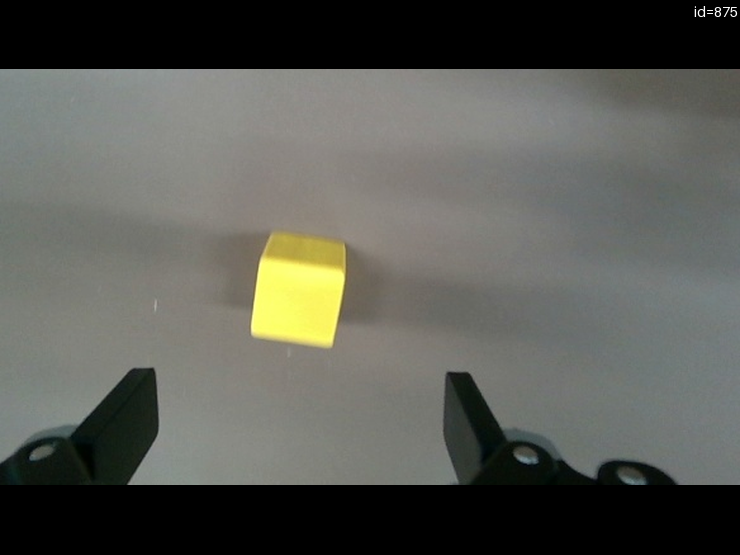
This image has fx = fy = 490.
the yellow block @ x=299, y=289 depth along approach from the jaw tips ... 4.6 in
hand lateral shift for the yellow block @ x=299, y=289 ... left 0.4 in
